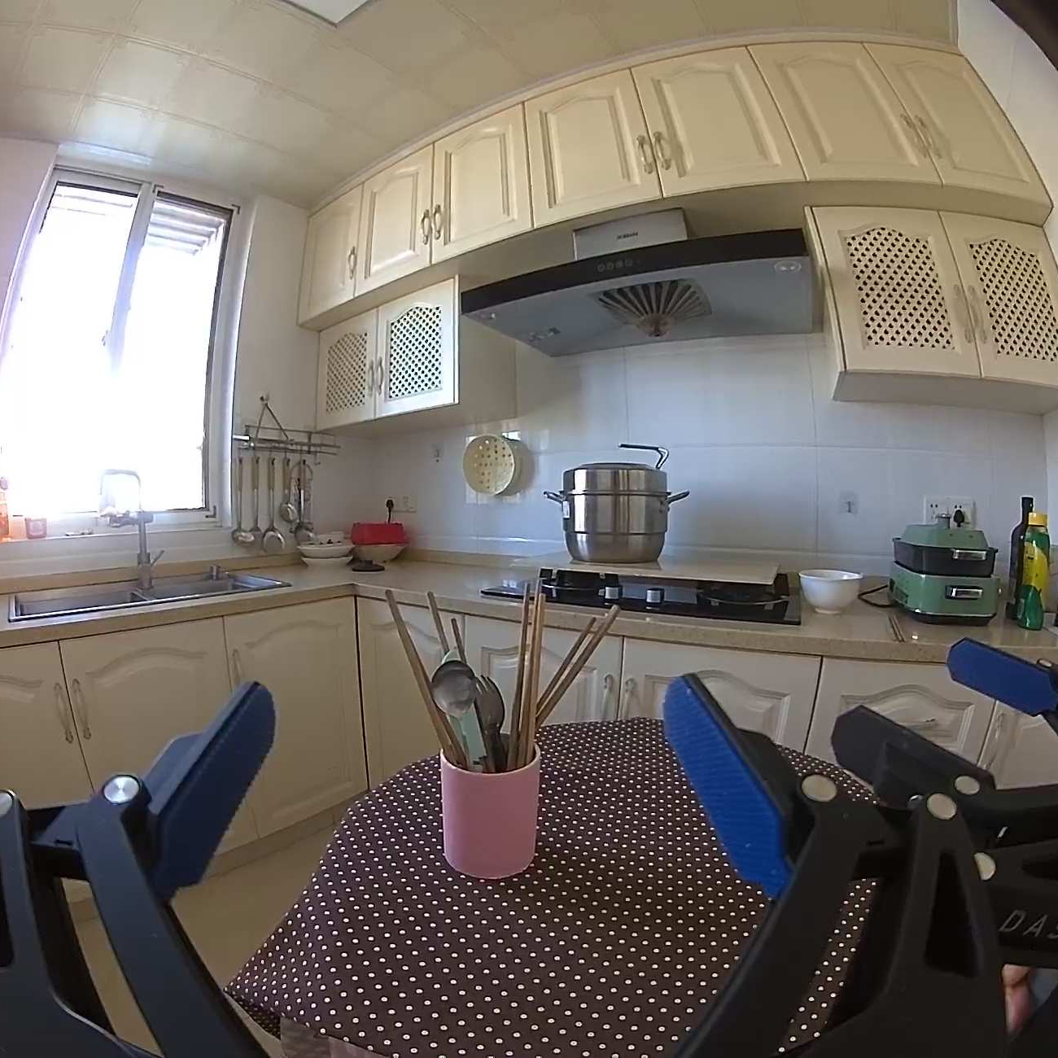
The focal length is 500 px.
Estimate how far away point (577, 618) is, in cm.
102.9
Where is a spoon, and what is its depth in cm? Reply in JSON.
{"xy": [275, 541], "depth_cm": 179.4}
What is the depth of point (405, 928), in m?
0.293
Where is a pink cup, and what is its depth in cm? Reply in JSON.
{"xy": [487, 810], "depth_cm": 35.4}
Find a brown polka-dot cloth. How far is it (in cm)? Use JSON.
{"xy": [605, 949], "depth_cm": 26.1}
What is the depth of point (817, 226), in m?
0.810
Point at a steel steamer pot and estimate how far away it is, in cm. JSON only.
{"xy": [614, 504], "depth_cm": 118.9}
